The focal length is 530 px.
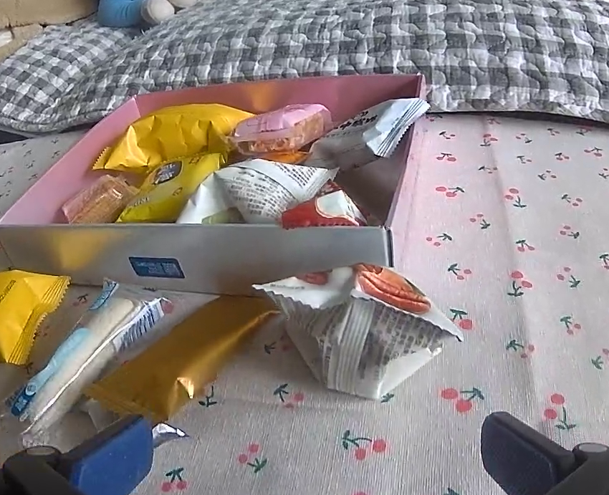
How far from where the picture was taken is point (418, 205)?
321 mm

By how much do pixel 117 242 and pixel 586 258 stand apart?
25.5 cm

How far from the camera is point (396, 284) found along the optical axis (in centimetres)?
19.8

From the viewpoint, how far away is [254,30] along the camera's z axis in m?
0.49

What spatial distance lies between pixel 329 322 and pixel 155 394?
7.4 centimetres

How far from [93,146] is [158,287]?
17.5 centimetres

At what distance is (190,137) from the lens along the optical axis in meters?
0.38

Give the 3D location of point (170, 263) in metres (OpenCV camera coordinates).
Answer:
(-0.070, 0.008, 0.275)

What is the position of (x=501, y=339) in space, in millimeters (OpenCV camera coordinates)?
(90, 41, 230)

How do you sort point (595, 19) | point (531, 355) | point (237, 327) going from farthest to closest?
point (595, 19) → point (237, 327) → point (531, 355)

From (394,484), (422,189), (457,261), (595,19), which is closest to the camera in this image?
(394,484)

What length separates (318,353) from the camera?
22.0cm

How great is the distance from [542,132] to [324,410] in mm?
289

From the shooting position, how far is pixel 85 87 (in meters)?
0.54

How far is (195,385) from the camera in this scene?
0.21 meters

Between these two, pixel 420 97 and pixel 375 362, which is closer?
pixel 375 362

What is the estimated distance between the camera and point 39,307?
0.28 metres

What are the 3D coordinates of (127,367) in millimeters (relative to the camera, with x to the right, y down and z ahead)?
(-76, 50, 216)

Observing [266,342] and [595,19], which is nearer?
[266,342]

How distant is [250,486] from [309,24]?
1.357 feet

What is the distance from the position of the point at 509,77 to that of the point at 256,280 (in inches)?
10.44

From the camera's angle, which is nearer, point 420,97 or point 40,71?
point 420,97

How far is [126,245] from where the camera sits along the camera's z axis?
27.6cm
